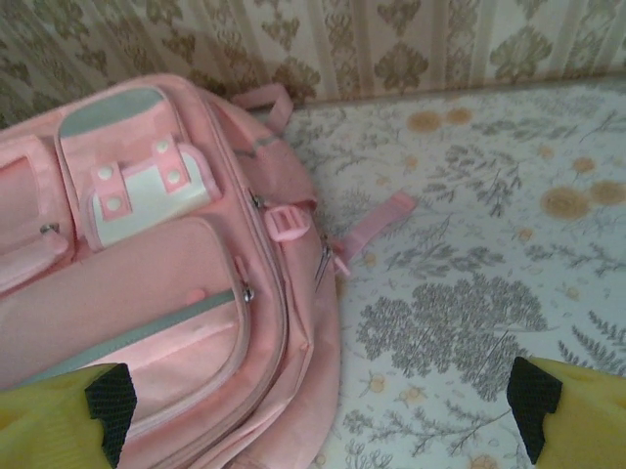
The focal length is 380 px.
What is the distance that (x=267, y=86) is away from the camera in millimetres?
540

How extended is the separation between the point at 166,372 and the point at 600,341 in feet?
1.065

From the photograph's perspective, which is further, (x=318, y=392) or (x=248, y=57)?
(x=248, y=57)

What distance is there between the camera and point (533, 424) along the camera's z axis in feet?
0.278

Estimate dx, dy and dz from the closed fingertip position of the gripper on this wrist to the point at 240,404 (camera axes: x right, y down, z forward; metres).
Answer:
(-0.052, 0.079, 0.164)

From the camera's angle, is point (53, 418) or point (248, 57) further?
point (248, 57)

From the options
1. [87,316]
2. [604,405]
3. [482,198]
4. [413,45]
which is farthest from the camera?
[413,45]

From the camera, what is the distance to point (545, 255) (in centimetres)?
34.2

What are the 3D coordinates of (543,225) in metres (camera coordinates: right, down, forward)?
(0.215, -0.008, 0.358)

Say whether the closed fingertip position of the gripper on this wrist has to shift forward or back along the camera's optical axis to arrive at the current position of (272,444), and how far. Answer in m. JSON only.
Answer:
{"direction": "forward", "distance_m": 0.165}

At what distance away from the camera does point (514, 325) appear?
31.5 centimetres

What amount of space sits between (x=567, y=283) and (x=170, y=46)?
1.758ft

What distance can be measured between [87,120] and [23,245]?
13.3 centimetres

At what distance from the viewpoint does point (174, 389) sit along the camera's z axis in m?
0.252

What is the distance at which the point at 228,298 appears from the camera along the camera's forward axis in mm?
276

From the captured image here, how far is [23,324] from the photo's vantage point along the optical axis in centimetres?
29.6

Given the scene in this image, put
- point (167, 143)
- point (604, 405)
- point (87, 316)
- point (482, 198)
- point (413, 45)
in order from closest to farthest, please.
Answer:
point (604, 405), point (87, 316), point (167, 143), point (482, 198), point (413, 45)

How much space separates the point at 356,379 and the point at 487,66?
0.411m

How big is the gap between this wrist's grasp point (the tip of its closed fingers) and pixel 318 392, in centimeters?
21.8

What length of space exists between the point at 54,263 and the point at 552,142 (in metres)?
0.498

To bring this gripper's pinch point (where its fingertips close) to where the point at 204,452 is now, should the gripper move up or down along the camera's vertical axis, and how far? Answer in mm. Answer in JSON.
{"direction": "down", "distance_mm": 109}

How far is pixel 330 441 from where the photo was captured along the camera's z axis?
29.8 cm

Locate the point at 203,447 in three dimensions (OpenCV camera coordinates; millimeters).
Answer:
(-74, 140, 249)

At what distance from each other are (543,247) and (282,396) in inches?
10.46

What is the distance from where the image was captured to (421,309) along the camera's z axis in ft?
1.114

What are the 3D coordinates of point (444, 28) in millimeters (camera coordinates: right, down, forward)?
(151, -242, 445)

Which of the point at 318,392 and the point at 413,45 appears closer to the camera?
the point at 318,392
